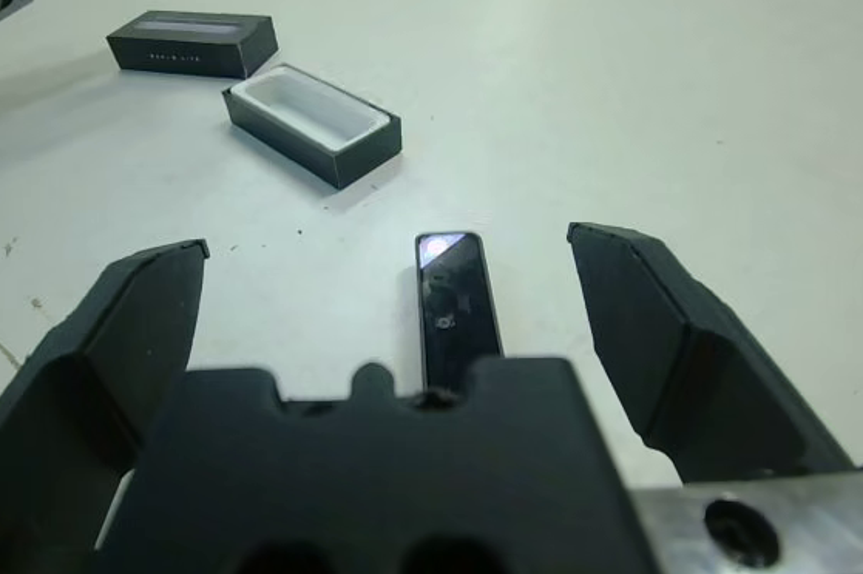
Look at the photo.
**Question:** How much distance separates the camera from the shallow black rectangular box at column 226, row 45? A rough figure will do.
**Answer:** It's roughly 31 cm from the lens.

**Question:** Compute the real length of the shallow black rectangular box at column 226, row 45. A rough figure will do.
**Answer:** My estimate is 12 cm.

